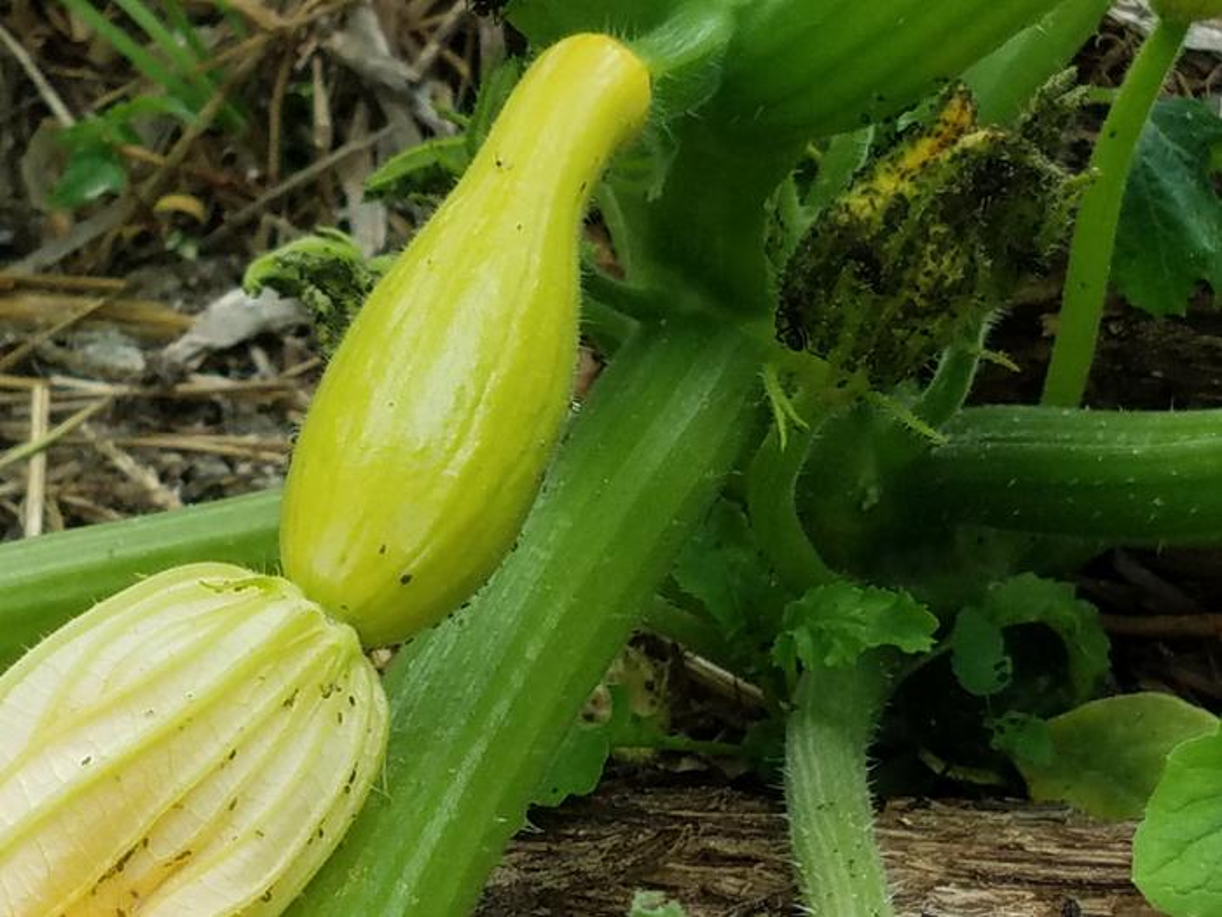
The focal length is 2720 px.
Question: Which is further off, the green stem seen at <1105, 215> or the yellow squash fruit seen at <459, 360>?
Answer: the green stem

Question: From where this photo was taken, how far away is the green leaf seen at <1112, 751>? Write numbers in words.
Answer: sixty centimetres

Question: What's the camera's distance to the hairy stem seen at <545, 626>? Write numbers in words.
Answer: fifty-one centimetres

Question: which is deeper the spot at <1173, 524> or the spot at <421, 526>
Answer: the spot at <1173, 524>

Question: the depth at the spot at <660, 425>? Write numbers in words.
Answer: fifty-four centimetres

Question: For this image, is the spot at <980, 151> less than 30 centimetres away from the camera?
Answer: no

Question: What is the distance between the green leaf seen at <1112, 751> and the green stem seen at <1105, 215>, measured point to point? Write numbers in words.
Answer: twelve centimetres

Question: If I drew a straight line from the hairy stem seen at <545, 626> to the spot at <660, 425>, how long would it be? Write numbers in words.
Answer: five centimetres

